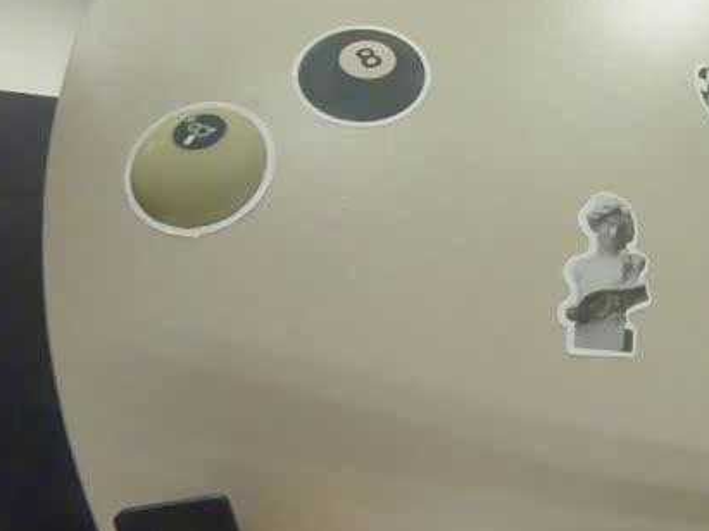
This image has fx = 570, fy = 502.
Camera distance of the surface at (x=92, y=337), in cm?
14.8 centimeters
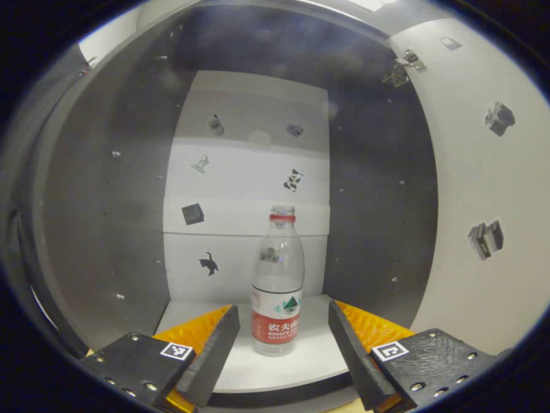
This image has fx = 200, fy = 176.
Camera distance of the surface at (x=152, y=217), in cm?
28.2 centimeters
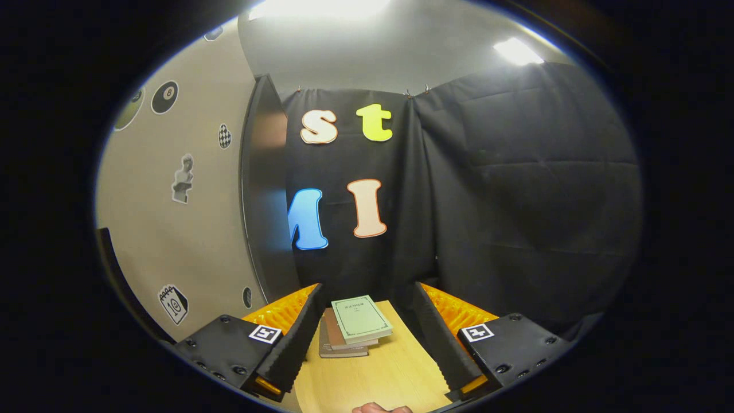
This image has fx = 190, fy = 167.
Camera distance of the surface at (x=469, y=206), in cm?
69.1 centimeters
